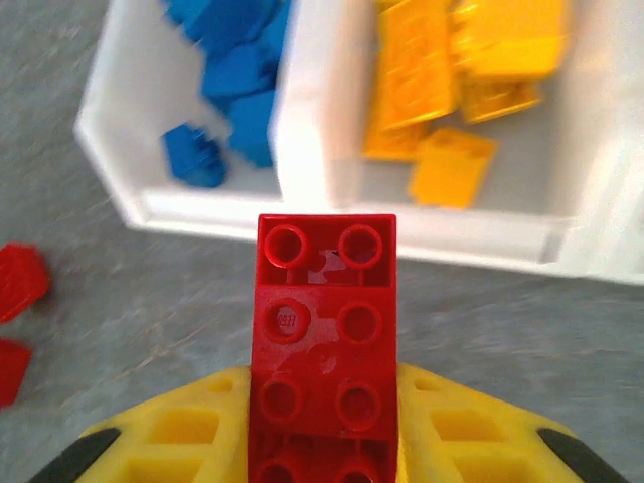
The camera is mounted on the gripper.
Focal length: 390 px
Depth estimate for the surface at [122, 99], please. (in inches)

Somewhere near 8.2 inches.

I'd like the distance from the camera to the long red lego at [324, 333]. (in inches)

I'd estimate 3.3 inches.

Report the depth value at the surface at [307, 16]. (in inches)

6.7 inches, roughly.

